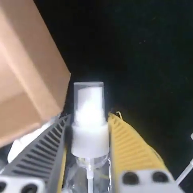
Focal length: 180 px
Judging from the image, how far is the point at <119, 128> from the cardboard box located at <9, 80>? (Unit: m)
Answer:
0.076 meters
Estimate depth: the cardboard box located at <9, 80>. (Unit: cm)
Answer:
11.8 centimeters
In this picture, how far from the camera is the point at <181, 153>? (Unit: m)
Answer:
0.140 meters
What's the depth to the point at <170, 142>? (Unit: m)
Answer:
0.137 meters
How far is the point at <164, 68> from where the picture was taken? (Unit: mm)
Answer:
117 millimeters
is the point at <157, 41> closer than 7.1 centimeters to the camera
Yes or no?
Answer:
no
